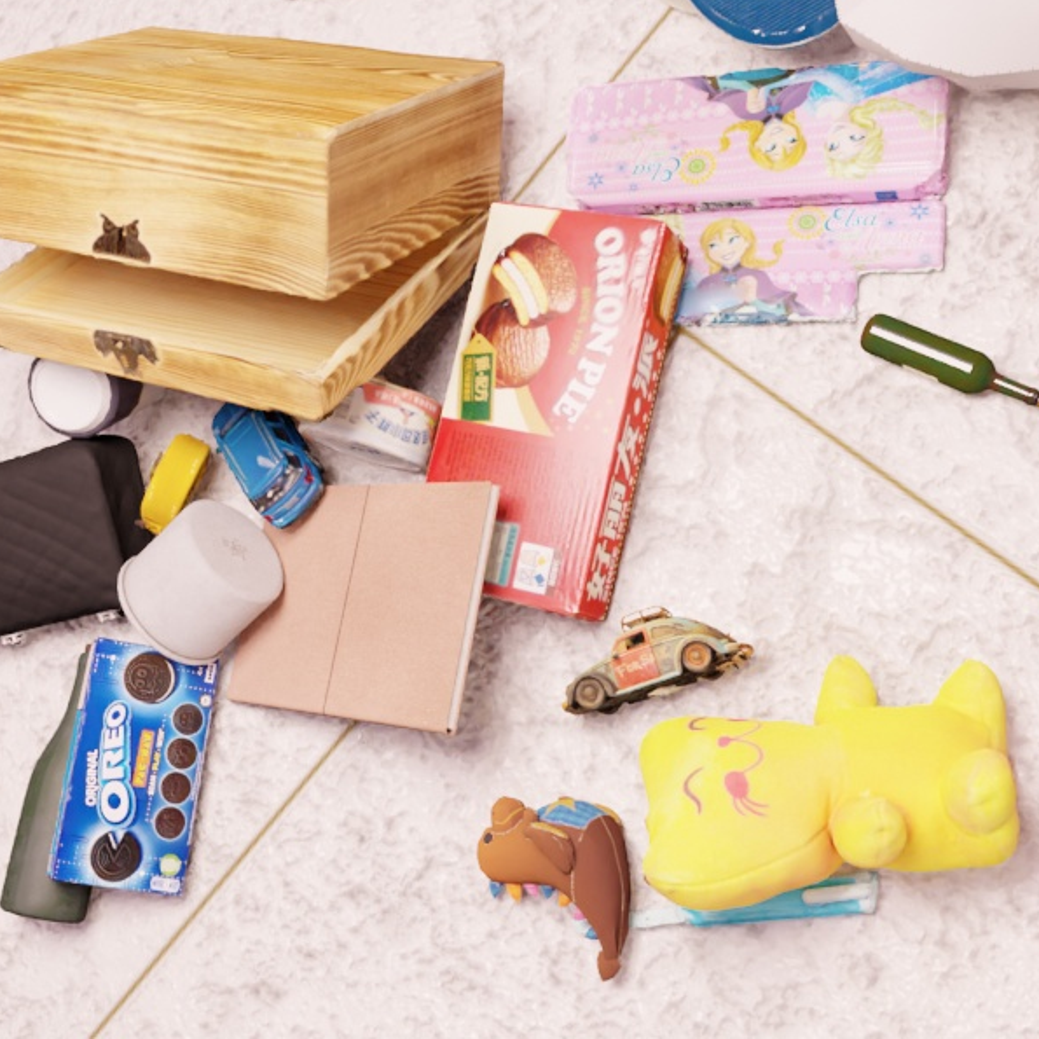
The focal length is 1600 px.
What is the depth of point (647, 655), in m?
0.885
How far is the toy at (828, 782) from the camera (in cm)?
83.2
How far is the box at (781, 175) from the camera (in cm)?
97.2
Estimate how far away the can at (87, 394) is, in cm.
107.0
